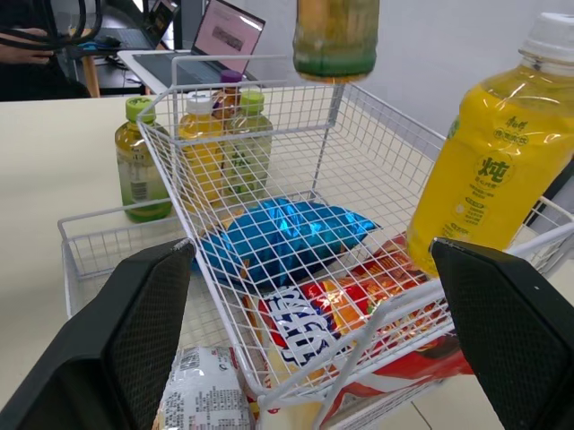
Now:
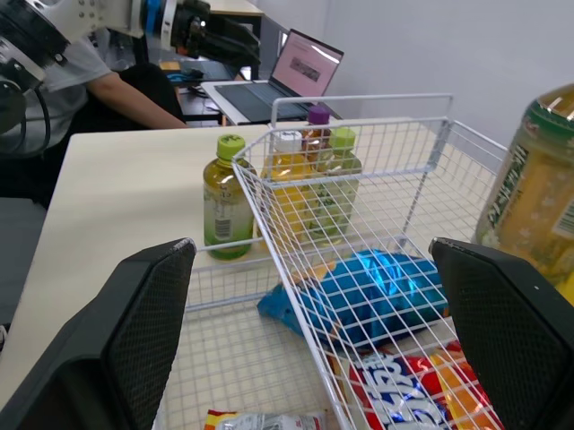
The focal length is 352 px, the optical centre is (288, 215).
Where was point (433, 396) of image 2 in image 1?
[323, 311]
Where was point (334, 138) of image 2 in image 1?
[243, 100]
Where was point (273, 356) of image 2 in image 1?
[195, 304]
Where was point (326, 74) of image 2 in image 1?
[249, 43]
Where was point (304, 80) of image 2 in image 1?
[227, 49]
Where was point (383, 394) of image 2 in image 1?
[284, 316]
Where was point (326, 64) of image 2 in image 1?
[249, 33]
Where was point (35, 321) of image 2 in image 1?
out of view
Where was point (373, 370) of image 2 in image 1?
[277, 299]
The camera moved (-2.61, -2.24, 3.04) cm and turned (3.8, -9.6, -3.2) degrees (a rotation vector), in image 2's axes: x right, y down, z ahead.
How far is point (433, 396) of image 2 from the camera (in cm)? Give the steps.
Same point in image 1: (323, 311)
Lens distortion: small
With the camera's turn undone = (323, 311) rotated by (-3.8, 9.6, 3.2) degrees = (379, 344)
Shift in x = 379 − 433 = -54 px
Pixels from centre = 379 − 288 = 91 px
Depth = (focal length × move right − pixels from centre × move ahead) / shift = (352 × (-2.61) − 91 × 3.04) / (-54) = (-918.72 − 276.64) / (-54) = -1195.36 / (-54) = 22.1 cm
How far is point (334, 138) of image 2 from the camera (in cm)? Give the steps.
Same point in image 1: (243, 100)
Lens distortion: small
With the camera's turn undone = (243, 100) rotated by (-3.8, 9.6, 3.2) degrees = (308, 125)
Shift in x = 308 − 334 = -26 px
Pixels from centre = 308 − 288 = 20 px
Depth = (focal length × move right − pixels from centre × move ahead) / shift = (352 × (-2.61) − 20 × 3.04) / (-26) = (-918.72 − 60.8) / (-26) = -979.52 / (-26) = 37.7 cm
